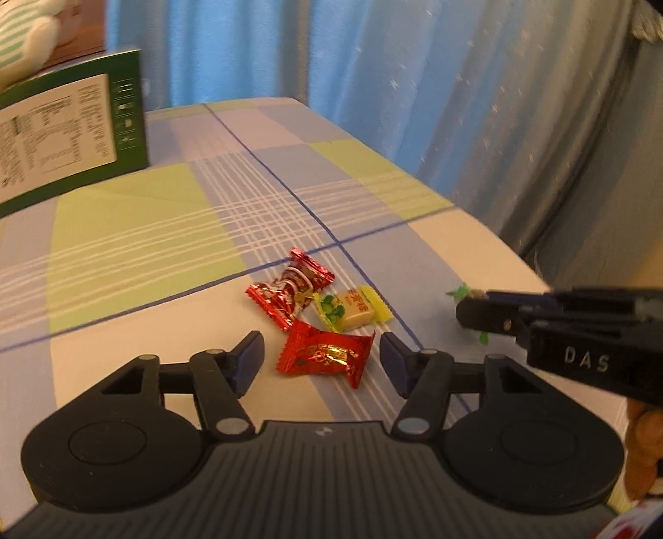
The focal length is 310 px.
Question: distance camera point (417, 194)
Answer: 32.1 cm

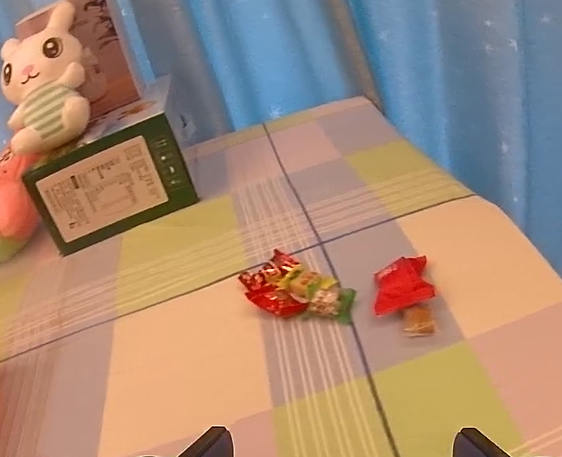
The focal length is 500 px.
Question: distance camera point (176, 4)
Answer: 76.5 cm

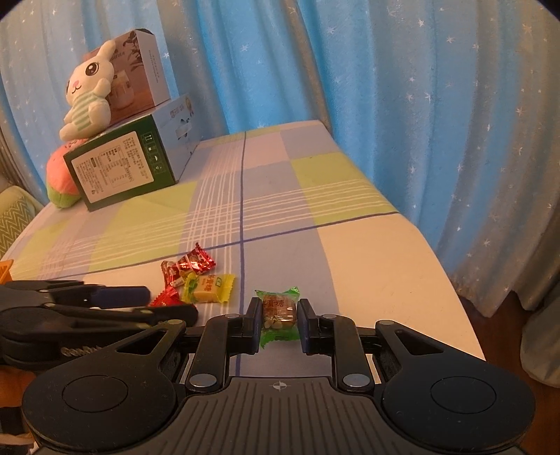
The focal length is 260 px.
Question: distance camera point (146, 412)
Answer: 4.2 cm

